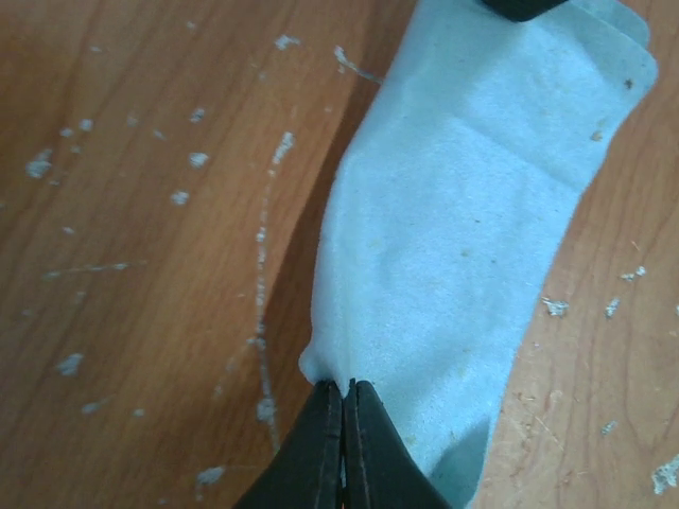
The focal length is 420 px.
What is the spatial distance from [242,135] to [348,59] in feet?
0.133

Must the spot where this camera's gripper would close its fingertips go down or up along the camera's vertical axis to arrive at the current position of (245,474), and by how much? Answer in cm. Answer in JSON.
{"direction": "down", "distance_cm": 2.1}

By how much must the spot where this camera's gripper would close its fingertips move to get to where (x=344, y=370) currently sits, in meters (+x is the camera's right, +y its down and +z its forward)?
(0.001, -0.007, 0.004)

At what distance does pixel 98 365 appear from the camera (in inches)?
4.23

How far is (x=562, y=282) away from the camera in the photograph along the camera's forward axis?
11.9 cm

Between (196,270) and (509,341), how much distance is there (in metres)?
0.087

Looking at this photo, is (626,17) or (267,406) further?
(626,17)

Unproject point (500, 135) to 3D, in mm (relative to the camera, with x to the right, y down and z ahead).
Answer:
(46, -34, 115)

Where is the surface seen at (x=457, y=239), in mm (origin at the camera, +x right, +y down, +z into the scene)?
(32, -4, 110)

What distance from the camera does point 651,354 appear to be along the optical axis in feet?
0.387

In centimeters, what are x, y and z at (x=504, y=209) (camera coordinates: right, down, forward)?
(4.6, -1.3, 11.3)

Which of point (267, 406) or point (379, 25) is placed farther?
point (379, 25)

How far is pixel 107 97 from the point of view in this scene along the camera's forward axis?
12.0 centimetres

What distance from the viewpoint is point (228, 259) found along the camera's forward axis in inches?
4.51

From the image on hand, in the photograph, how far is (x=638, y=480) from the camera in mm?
112

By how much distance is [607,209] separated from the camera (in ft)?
0.406

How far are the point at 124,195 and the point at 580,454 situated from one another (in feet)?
0.474

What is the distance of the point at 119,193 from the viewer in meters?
0.115

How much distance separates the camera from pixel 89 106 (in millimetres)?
119

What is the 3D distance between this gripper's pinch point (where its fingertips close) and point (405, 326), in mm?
26

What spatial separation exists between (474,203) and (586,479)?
0.081 meters

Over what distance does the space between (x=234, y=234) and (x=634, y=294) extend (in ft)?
0.384

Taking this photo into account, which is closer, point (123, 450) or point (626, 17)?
point (123, 450)

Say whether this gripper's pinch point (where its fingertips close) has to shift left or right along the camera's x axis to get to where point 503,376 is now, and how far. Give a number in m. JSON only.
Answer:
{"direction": "right", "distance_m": 0.044}

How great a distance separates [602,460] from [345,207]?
0.322 feet
